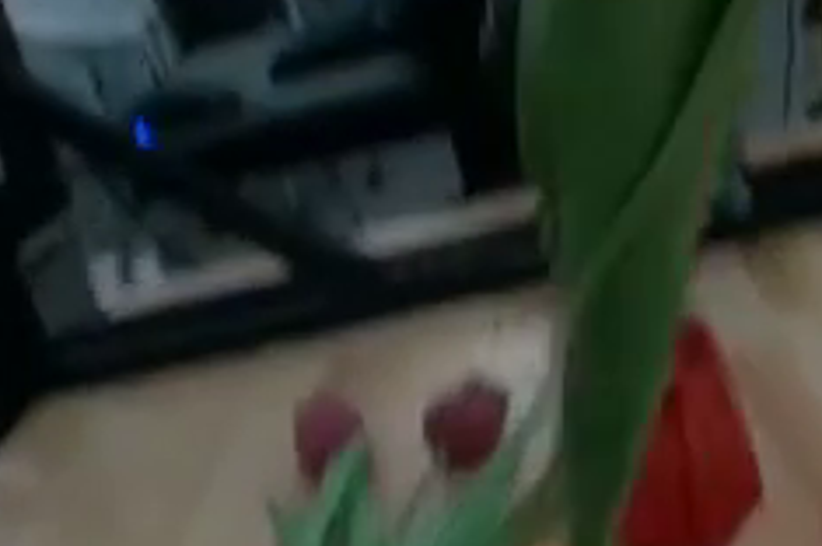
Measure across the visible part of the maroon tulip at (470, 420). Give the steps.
True size ≈ 4.2 cm
Endpoints: (433, 458), (502, 389)
Apparent size = sqrt((502 - 433)^2 + (458 - 389)^2) = 98 px
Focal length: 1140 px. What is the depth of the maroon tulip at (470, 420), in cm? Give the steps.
Distance = focal length * true size / apparent size = 1140 * 4.2 / 98 = 48.9 cm
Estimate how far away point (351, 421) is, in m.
0.52
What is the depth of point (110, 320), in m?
0.74
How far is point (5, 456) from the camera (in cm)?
62.8
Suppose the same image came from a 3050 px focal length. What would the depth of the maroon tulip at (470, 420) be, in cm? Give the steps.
Distance = focal length * true size / apparent size = 3050 * 4.2 / 98 = 130.7 cm
